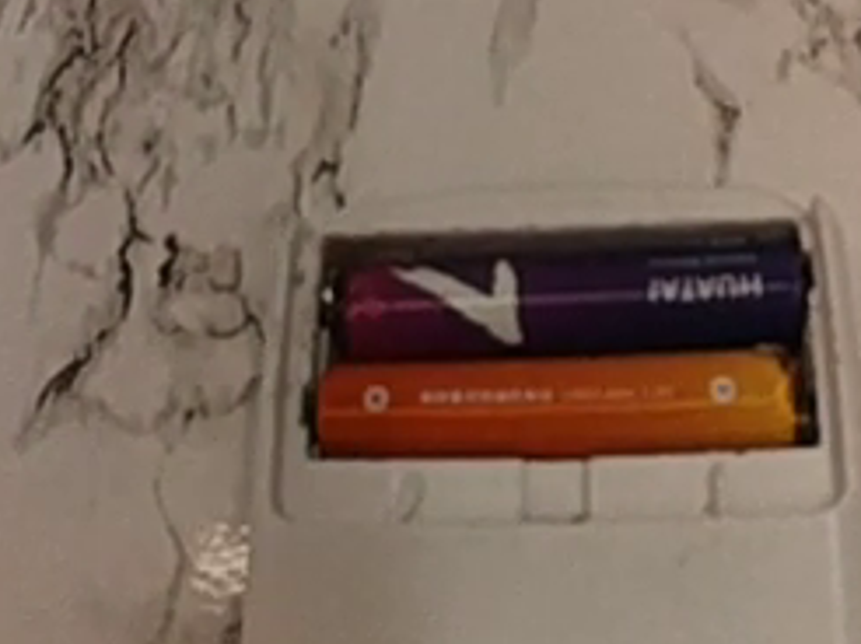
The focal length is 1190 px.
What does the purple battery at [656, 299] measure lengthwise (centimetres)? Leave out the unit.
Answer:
4.3
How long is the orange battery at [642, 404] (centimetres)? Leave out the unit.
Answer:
4.2
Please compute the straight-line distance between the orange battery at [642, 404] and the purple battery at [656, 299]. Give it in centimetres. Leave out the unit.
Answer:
1.0
